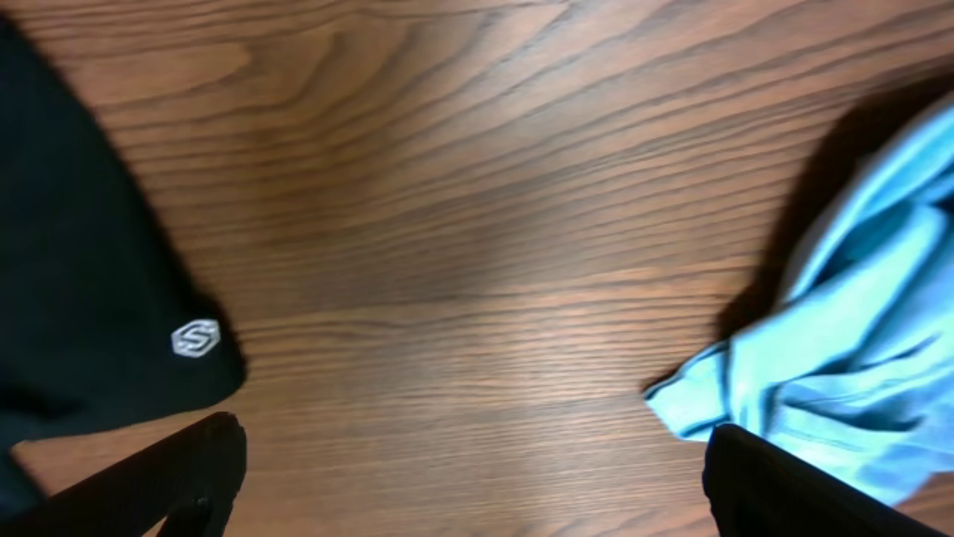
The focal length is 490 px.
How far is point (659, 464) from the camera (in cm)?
28.4
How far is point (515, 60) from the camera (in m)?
0.198
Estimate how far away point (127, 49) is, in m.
0.191
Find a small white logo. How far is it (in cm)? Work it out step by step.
Location: (197, 336)
Edges: (196, 319), (196, 357)
Size in the image = 357 − 319 = 38 px
Real size ≈ 1.8 cm
Depth = focal length × real size / size in the image = 490 × 1.8 / 38 = 23.2 cm
